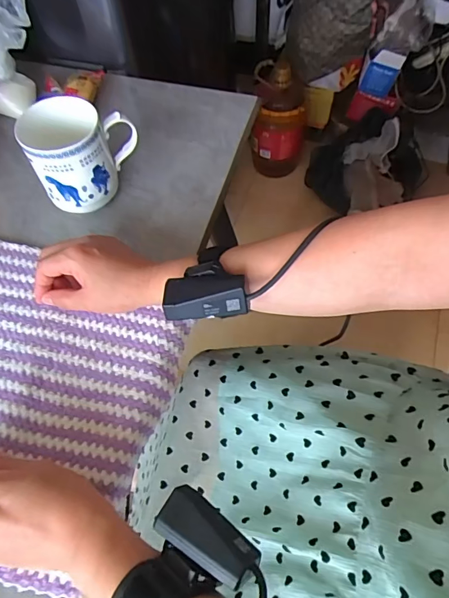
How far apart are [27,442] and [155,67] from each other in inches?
42.10

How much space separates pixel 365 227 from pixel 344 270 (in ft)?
0.12

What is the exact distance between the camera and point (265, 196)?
1.27m

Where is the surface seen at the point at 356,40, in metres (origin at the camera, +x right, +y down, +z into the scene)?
(0.327, -0.642, 1.062)

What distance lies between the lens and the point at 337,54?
1.08 meters

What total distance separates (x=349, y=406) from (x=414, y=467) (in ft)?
0.33

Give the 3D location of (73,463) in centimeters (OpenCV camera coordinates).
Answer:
(-12.9, 14.1, 36.6)

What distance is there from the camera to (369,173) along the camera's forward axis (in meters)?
1.11

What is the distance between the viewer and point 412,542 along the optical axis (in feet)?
1.07

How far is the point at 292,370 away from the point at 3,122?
50.5cm

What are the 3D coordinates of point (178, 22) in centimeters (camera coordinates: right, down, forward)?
(-11.8, -70.5, 109.1)

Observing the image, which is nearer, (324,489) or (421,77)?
(324,489)

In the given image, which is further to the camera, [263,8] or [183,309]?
[263,8]

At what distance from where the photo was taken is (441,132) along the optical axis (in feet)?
4.54

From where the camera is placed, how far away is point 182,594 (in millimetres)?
260

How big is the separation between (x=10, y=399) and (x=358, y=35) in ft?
3.62

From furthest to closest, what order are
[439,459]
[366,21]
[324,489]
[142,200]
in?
[366,21]
[142,200]
[324,489]
[439,459]

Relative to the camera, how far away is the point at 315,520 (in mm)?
426

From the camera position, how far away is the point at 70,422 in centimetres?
38.4

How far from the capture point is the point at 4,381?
40.0 cm

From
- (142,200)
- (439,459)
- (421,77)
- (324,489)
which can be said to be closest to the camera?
(439,459)

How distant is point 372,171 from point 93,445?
101.0 cm
